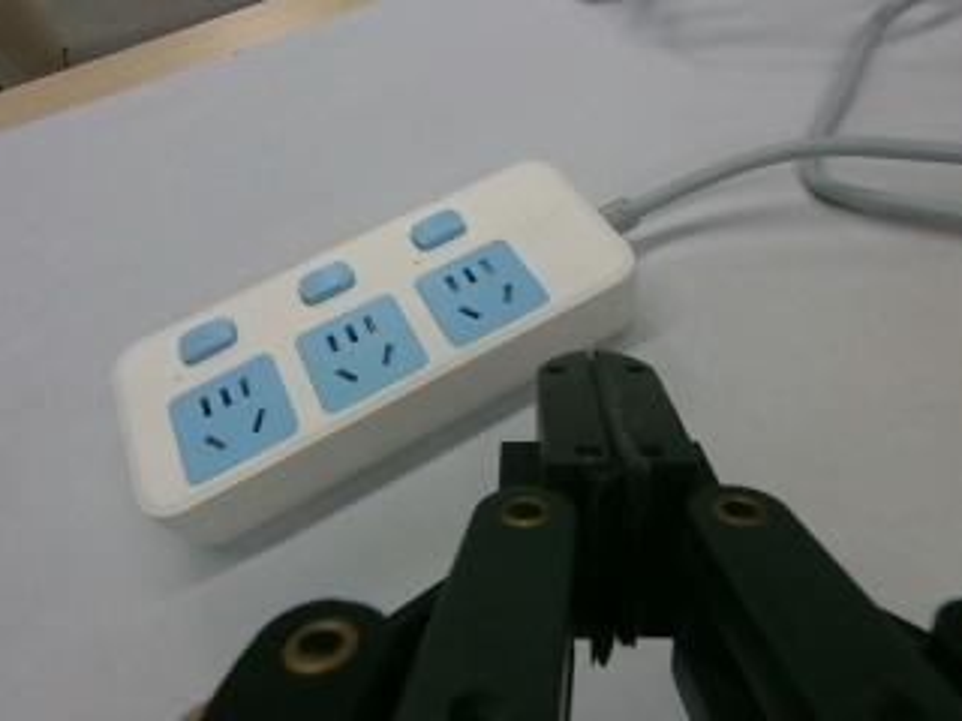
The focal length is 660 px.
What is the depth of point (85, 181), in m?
0.317
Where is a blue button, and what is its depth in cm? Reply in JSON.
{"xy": [211, 337], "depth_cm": 20.8}
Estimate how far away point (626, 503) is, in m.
0.081
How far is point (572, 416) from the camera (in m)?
0.094
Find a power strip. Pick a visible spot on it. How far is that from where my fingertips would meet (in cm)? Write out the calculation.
Where the fingertips would meet: at (593, 404), depth: about 11.4 cm
Power strip: at (344, 355), depth: about 20.1 cm
Forward = object depth - fingertip depth = 20.1 - 11.4 = 8.7 cm
Right of the fingertips: about -6.9 cm
Down from the fingertips: about -0.9 cm
Total distance = sqrt(forward^2 + right^2 + down^2) = sqrt(8.7^2 + (-6.9)^2 + (-0.9)^2) = 11.1 cm
